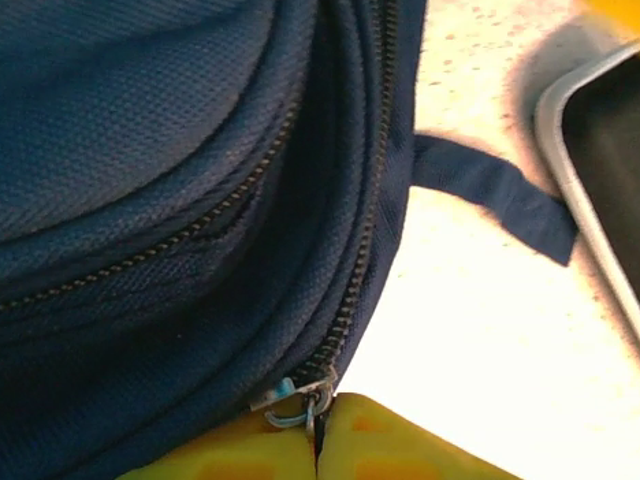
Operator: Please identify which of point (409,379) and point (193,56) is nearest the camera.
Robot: point (193,56)
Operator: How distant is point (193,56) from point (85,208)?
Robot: 0.029 m
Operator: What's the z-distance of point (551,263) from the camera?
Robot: 0.242 m
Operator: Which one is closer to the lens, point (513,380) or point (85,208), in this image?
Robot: point (85,208)
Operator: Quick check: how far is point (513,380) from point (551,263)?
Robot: 0.055 m
